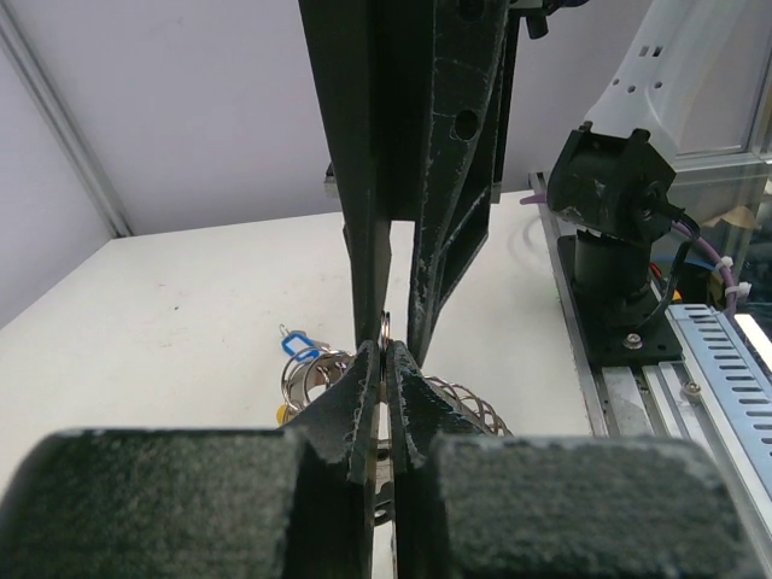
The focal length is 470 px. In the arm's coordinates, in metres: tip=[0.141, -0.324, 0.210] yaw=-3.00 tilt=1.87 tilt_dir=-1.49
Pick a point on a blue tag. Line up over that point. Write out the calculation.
Blue tag: pixel (296, 343)
Where the gripper would land: below the image
Error right in the image ≈ -0.133 m
Error up in the image ≈ 0.253 m
Image right, in the arm's axes = (cos(yaw), sin(yaw)) = (cos(-3.00), sin(-3.00)) = (-0.990, -0.141)
Image up, in the arm's axes = (-sin(yaw), cos(yaw)) = (0.141, -0.990)
Move = error right * image right + error up * image up = -0.133 * (-0.990, -0.141) + 0.253 * (0.141, -0.990) = (0.167, -0.232) m
Target = tip + move = (0.141, -0.324) + (0.167, -0.232) = (0.308, -0.556) m
Distance to move = sqrt(0.167^2 + (-0.232)^2) = 0.286 m
Lined up before moving (within 0.02 m)? 0.286 >= 0.02, so no
